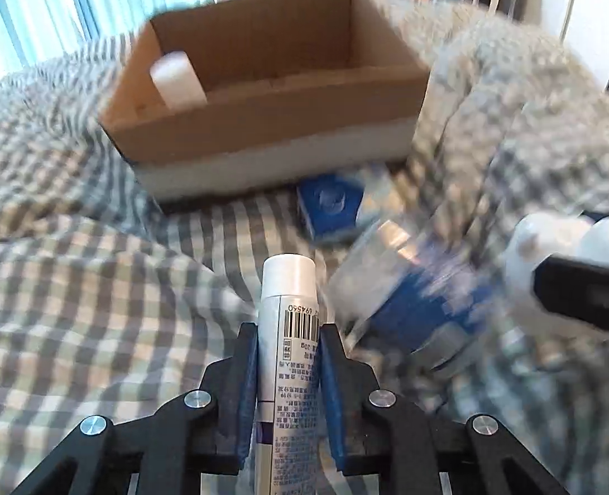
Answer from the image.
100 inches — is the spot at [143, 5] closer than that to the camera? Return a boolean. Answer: True
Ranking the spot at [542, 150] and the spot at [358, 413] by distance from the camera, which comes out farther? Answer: The spot at [542, 150] is farther.
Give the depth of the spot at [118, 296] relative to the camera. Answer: Around 6.7 inches.
